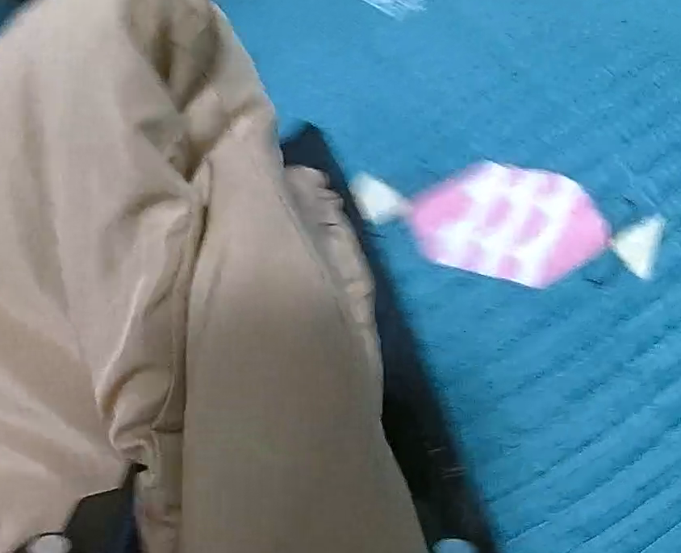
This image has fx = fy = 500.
Input: distance camera the point at (543, 378)
Give it in cm. Roughly is fine. Reply in plain English.
Output: It's roughly 22 centimetres from the lens.
Input: Does the point at (105, 210) sit beyond the 5 centimetres mark from the camera? Reply YES or NO.
Output: YES
Input: Farther one, the point at (412, 214) or the point at (144, 203)? Reply in plain English.
Output: The farther one is the point at (412, 214).
